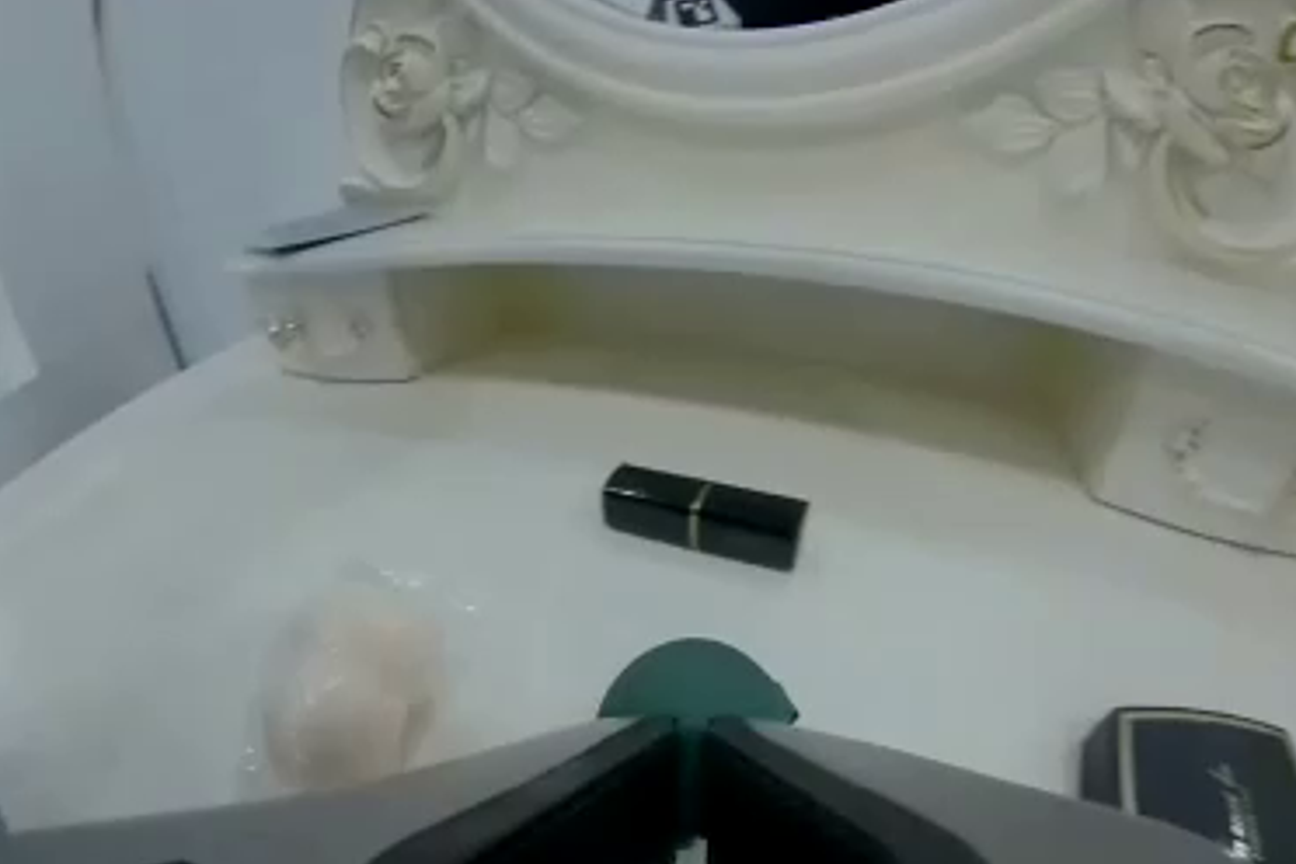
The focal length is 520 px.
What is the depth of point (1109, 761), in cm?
10.2
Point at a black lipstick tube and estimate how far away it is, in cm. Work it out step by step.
Location: (705, 513)
Opposite edges: (600, 495), (798, 537)
Apparent span = √((798 − 600)² + (537 − 495)²) = 202 px
Actual span ≈ 7.4 cm
Depth = focal length × actual span ÷ apparent span = 520 × 7.4 ÷ 202 = 19.0 cm
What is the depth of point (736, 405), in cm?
28.2
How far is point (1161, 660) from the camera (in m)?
0.138
